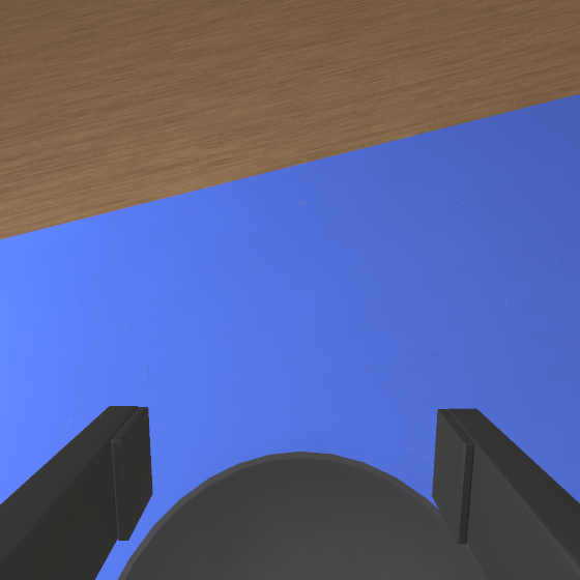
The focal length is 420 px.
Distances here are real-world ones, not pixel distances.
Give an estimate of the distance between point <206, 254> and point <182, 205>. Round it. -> approximately 6 centimetres
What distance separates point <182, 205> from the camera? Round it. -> approximately 36 centimetres
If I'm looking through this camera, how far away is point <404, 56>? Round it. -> approximately 177 centimetres
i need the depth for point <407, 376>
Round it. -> approximately 27 centimetres
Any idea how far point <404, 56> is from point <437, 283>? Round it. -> approximately 181 centimetres
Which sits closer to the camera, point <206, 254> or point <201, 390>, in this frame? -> point <201, 390>
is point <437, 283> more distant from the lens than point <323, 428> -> yes
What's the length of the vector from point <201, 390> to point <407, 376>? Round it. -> approximately 13 centimetres
